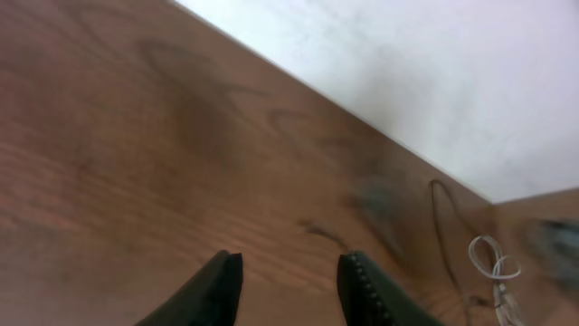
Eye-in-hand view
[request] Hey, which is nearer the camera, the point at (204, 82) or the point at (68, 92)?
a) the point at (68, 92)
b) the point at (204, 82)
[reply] a
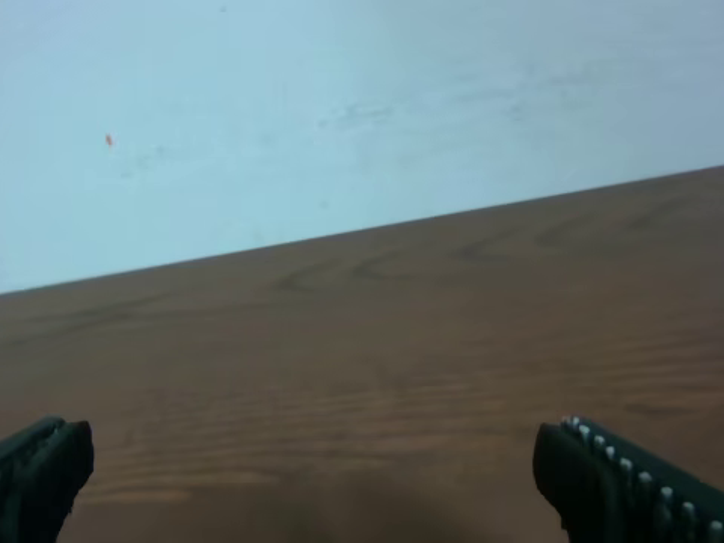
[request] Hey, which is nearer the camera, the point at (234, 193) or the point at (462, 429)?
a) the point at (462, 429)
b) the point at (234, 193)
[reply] a
